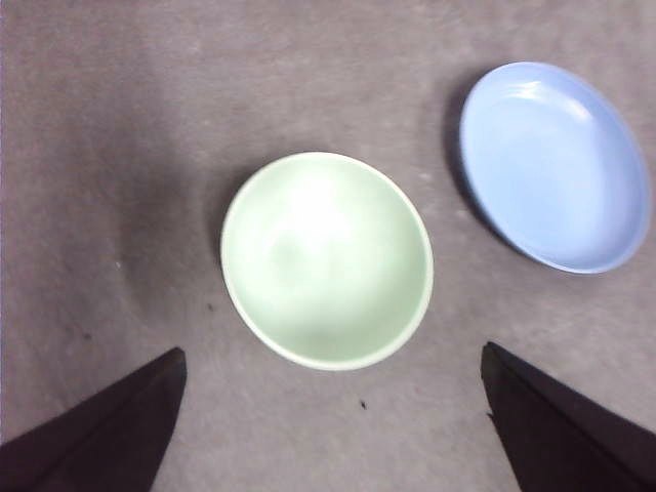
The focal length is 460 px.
farther from camera: the spot at pixel (7, 320) than the spot at pixel (452, 336)?
Answer: no
Check which of the spot at pixel (585, 286) and the spot at pixel (248, 256) is farther from the camera.
Answer: The spot at pixel (585, 286) lies farther out.
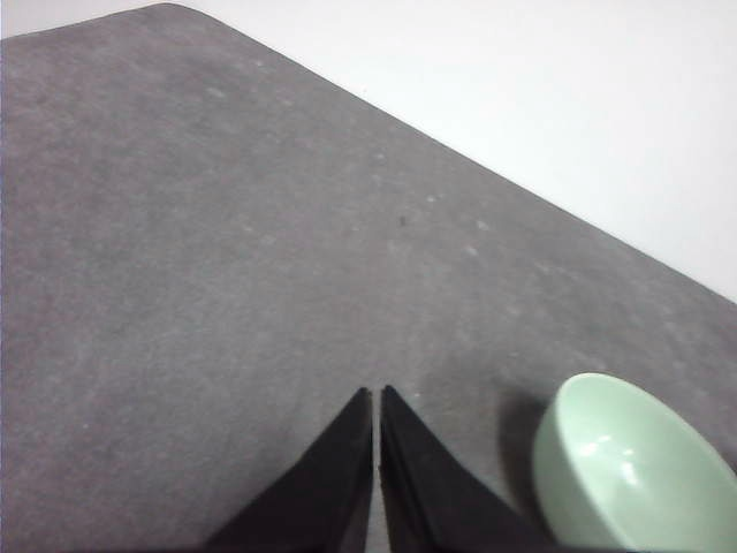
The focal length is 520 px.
farther from camera: the spot at pixel (71, 266) than the spot at pixel (103, 393)?
Answer: yes
Check which of the spot at pixel (578, 477) and the spot at pixel (380, 380) is farther from the camera.
Answer: The spot at pixel (380, 380) lies farther out.
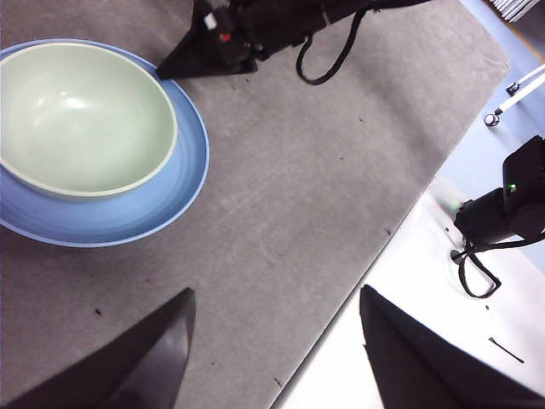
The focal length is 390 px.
farther from camera: the spot at pixel (127, 171) than the spot at pixel (4, 368)?
Answer: yes
Check which of the spot at pixel (95, 262) and the spot at pixel (396, 348) is farther from the camera.
Answer: The spot at pixel (95, 262) lies farther out.
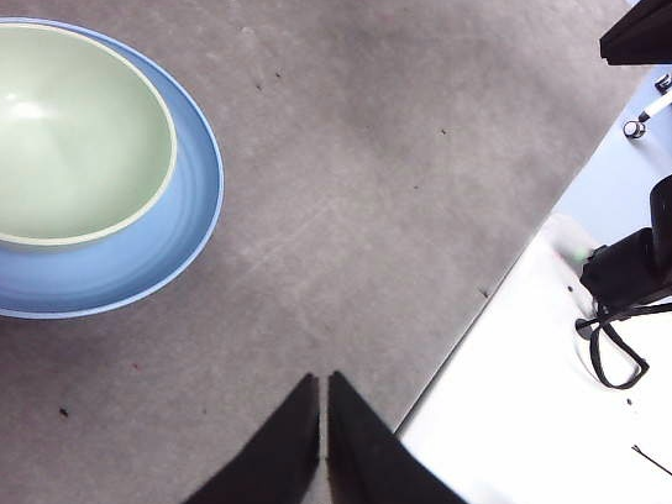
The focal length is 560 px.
farther from camera: the spot at pixel (514, 1) than the spot at pixel (636, 416)?
Answer: yes
